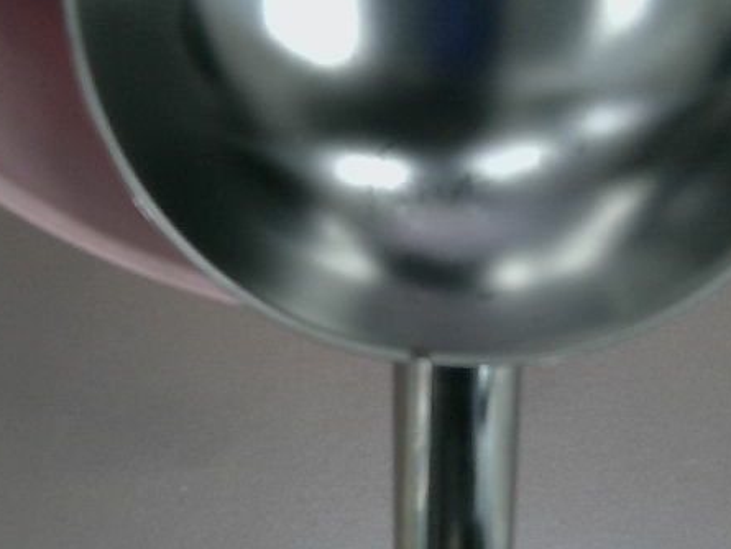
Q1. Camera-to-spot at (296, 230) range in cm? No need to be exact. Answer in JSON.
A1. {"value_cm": 11}

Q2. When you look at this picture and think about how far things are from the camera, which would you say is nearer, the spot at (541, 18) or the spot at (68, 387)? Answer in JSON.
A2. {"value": "spot at (541, 18)"}

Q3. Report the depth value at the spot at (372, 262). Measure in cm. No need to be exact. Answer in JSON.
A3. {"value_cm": 11}

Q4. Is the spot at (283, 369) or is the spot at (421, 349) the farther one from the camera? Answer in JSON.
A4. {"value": "spot at (283, 369)"}

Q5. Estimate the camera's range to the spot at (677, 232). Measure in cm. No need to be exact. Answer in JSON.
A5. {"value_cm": 11}

